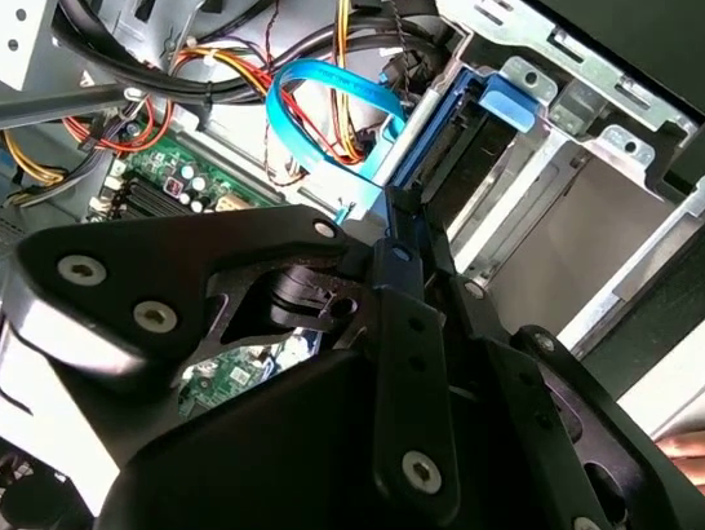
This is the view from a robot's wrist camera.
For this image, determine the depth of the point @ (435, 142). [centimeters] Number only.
16.5
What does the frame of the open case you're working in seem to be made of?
Sheet metal
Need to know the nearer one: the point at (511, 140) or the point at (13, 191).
point at (511, 140)
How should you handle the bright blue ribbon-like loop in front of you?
Grip it gently and pull it slowly, without snagging the nearby wires.
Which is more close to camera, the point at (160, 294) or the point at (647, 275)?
point at (160, 294)
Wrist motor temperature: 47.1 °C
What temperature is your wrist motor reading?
47.1 °C
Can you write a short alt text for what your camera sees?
A black robotic gripper reaches into an open computer case with colourful cables and green circuit boards.
